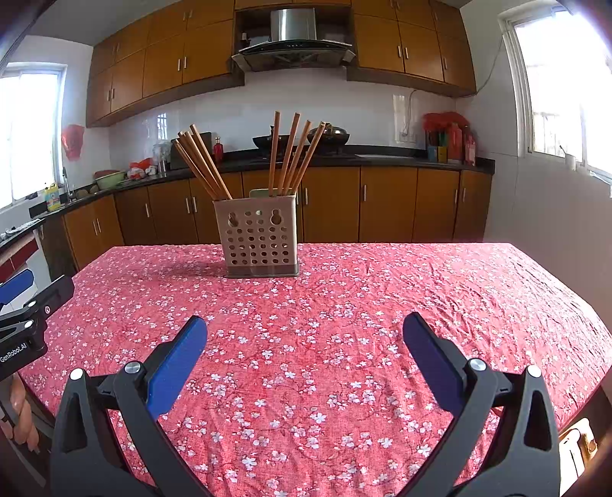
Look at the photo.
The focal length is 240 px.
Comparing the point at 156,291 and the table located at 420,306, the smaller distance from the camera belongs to the table located at 420,306.
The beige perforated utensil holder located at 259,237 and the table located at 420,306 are 276 mm apart.
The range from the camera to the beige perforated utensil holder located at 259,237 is 382 mm.
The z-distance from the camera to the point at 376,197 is 1505 mm.
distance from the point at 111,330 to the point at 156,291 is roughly 123 mm
